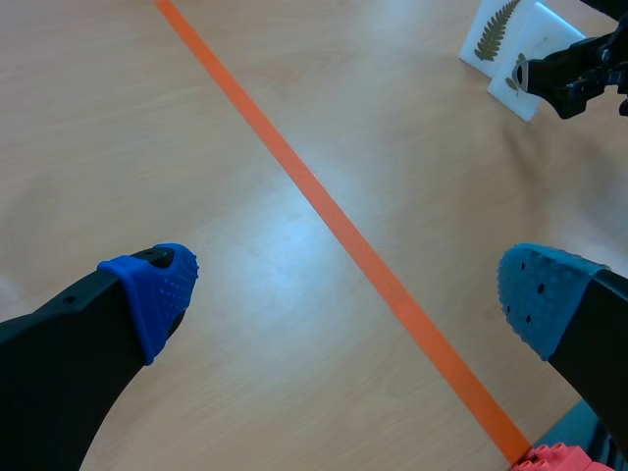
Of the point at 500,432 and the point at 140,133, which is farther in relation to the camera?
the point at 140,133

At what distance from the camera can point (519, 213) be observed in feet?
1.106

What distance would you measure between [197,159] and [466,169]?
0.793 feet

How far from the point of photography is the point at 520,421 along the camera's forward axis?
9.87 inches

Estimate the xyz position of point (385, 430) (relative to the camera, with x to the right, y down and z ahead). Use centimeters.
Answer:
(4.2, 11.7, 23.9)

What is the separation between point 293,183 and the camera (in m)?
0.326

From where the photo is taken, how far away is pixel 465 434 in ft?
0.798

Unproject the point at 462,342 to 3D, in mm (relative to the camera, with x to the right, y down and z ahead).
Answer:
(103, 71, 273)

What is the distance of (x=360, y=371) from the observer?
25.6 centimetres

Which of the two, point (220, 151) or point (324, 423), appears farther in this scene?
point (220, 151)

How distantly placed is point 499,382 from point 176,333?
221mm

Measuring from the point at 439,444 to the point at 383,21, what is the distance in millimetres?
454

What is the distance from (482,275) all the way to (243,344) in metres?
0.189

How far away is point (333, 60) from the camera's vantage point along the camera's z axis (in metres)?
0.415

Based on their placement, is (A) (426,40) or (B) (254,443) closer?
(B) (254,443)

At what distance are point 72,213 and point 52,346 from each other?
265 millimetres

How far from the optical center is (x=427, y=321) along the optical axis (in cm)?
27.8

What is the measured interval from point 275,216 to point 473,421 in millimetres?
201

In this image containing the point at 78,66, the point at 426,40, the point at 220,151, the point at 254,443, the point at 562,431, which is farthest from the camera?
the point at 426,40

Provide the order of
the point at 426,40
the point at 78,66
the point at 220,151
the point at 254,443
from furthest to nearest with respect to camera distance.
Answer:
the point at 426,40 → the point at 78,66 → the point at 220,151 → the point at 254,443

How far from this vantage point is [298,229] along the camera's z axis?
0.999 ft

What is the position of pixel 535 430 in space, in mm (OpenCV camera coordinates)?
(142, 122, 249)

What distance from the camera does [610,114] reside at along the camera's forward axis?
42.1cm
